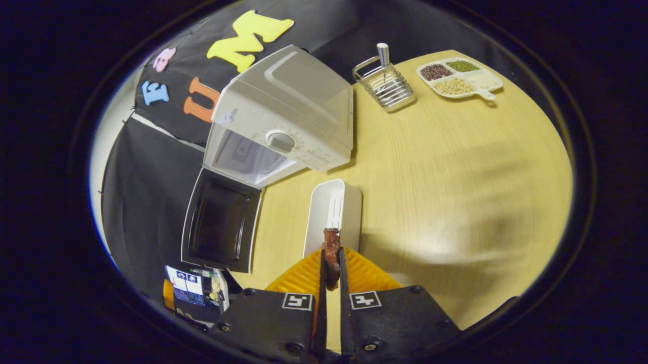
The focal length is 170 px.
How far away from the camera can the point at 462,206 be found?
145 mm

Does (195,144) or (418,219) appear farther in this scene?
(195,144)

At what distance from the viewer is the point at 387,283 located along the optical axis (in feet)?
0.254

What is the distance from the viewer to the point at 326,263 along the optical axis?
0.117 metres

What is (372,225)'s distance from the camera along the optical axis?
222 mm

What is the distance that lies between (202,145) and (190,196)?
16.69 inches

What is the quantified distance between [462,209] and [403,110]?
0.763ft

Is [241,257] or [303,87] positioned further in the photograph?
[241,257]

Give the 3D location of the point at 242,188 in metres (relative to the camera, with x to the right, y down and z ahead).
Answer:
(-0.276, 0.009, 0.485)

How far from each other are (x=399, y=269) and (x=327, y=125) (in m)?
0.258

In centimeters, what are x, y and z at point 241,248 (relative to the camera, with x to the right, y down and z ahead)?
(-26.5, 22.4, 42.6)

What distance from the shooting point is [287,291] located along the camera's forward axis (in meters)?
0.072

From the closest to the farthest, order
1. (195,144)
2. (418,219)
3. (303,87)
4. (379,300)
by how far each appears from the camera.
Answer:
(379,300) → (418,219) → (303,87) → (195,144)

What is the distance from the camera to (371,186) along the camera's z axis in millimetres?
252

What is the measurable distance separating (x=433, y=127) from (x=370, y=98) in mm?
206

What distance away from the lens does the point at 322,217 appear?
10.29 inches

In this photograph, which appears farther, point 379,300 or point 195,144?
point 195,144

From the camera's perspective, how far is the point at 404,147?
235mm

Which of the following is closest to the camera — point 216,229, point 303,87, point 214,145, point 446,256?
point 446,256

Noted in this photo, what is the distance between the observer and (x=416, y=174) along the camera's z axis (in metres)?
0.206

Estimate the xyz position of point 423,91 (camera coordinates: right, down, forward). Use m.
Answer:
(0.207, -0.228, 0.236)

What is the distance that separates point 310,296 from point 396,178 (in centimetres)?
21.3

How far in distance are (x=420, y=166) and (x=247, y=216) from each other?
1.639ft
